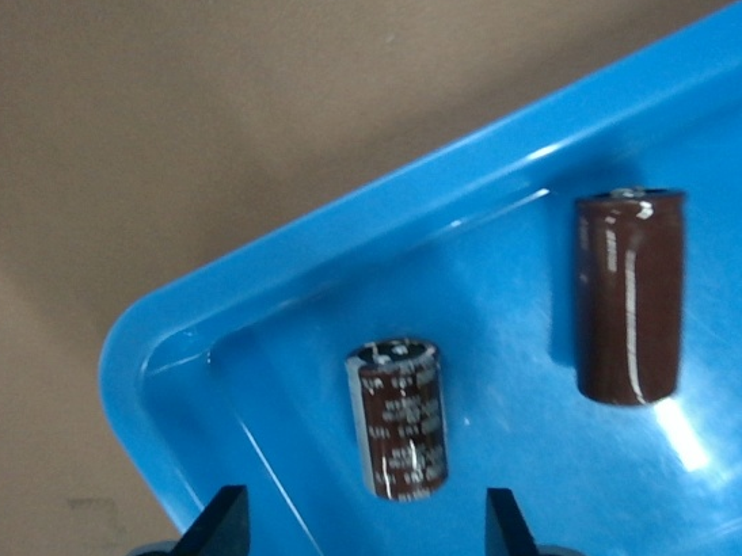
offset from gripper axis to the electrolytic capacitor at (392,372) ... 0.3 in right; 2.0 in up.
